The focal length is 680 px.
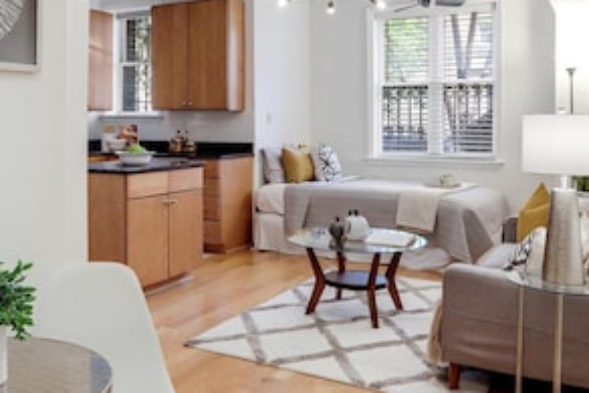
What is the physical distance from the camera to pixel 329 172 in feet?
22.3

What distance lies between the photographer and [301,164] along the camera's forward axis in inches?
264

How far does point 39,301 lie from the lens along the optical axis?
2072 millimetres

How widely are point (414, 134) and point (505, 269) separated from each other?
376 centimetres

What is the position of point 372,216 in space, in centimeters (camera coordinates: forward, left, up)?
(590, -61, -15)

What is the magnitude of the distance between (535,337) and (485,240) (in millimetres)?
2602

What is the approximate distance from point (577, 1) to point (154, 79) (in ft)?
12.5

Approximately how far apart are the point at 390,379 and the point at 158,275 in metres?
2.02

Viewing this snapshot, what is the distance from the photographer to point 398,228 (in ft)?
19.0

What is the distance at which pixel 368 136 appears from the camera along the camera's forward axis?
731 centimetres

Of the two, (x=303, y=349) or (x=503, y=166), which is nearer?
(x=303, y=349)

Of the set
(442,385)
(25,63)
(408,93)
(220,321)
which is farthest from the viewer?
(408,93)

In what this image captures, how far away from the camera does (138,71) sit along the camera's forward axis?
23.8ft

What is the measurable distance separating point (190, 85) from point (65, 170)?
4422 millimetres

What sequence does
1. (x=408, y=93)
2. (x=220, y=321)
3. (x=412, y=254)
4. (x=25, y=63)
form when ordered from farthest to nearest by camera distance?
1. (x=408, y=93)
2. (x=412, y=254)
3. (x=220, y=321)
4. (x=25, y=63)

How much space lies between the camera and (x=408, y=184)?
6.63m

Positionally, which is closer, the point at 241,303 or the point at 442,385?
the point at 442,385

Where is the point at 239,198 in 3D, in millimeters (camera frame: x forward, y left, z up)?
(6432, 542, -12)

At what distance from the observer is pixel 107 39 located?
22.9 feet

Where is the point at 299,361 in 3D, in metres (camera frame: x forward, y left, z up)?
(3.69, 0.00, -0.85)

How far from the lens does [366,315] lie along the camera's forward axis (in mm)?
4520

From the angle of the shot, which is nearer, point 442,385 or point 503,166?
point 442,385

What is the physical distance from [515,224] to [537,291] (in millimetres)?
2017
